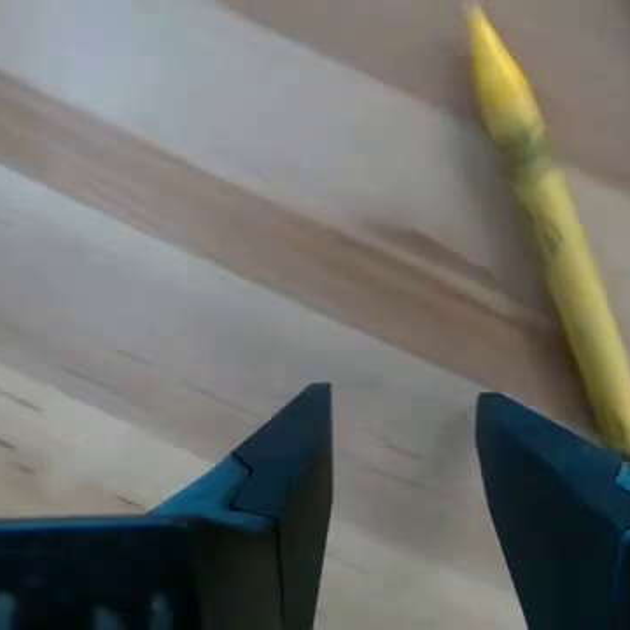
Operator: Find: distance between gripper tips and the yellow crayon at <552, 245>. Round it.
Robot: 0.04 meters
